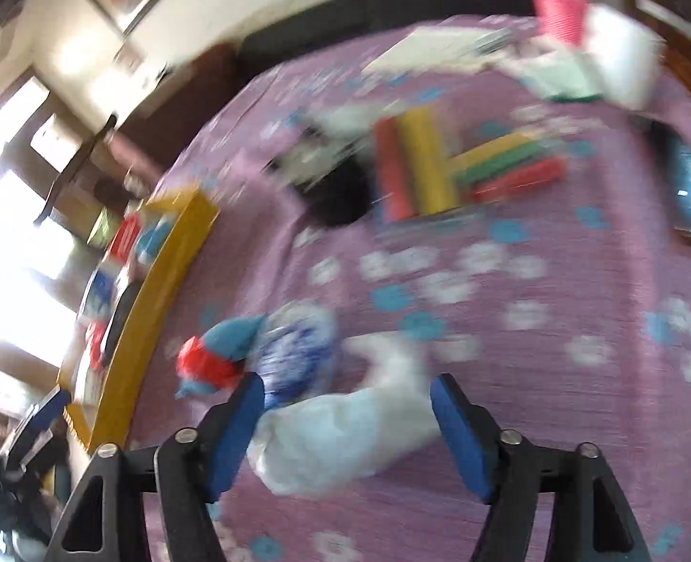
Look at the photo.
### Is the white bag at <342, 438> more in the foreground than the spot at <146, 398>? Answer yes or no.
yes

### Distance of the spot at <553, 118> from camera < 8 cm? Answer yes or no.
no

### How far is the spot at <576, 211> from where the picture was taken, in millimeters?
150 mm

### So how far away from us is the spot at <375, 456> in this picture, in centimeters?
11.3 cm

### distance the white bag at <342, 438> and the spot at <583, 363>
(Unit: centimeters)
12.9 cm

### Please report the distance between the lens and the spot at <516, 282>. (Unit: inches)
5.9 in

